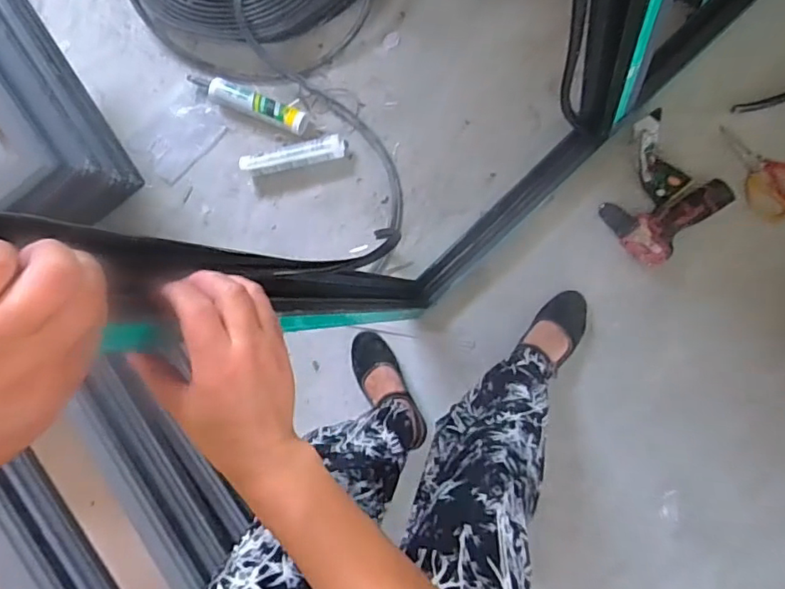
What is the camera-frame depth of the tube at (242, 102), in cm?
117.6
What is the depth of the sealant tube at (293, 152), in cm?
116.4
